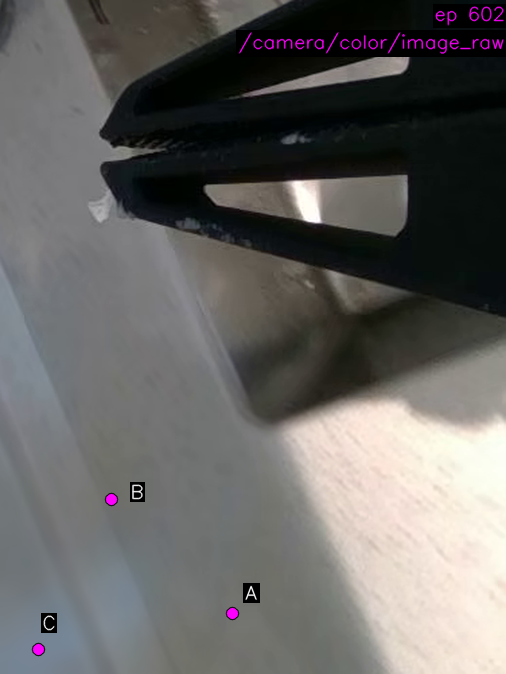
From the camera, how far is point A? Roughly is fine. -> 46cm.
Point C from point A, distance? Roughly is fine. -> 10cm.
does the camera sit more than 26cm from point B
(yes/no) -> Yes.
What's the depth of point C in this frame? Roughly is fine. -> 41cm.
